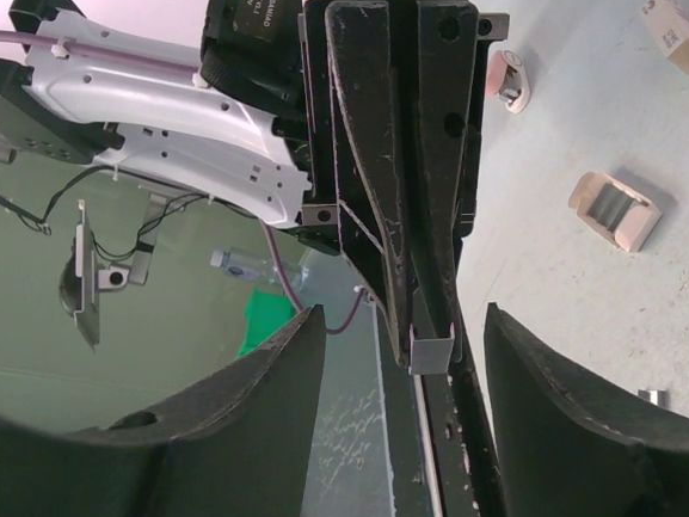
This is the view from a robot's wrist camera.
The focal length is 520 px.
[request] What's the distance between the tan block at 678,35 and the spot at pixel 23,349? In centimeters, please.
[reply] 180 cm.
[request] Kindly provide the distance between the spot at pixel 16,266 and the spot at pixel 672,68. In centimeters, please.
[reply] 161 cm.
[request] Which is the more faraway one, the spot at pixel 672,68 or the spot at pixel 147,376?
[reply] The spot at pixel 147,376.
